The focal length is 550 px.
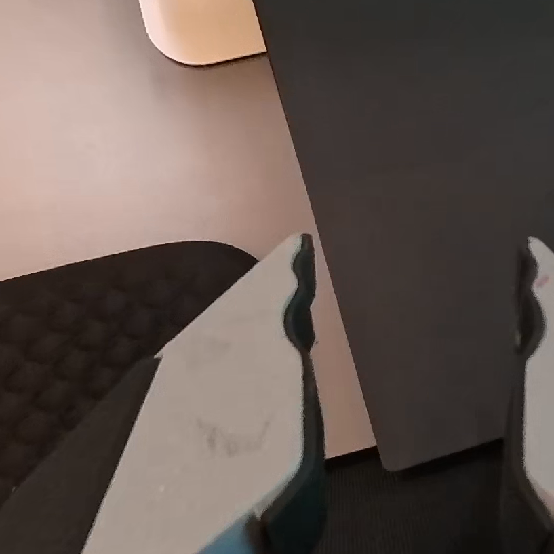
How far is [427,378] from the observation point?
0.838 feet

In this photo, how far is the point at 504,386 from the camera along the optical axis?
246 mm

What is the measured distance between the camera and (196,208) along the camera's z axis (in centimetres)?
31.8

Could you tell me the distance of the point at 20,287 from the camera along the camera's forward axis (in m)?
0.307

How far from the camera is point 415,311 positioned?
0.265m

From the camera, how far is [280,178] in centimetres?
31.4

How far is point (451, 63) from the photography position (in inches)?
11.62
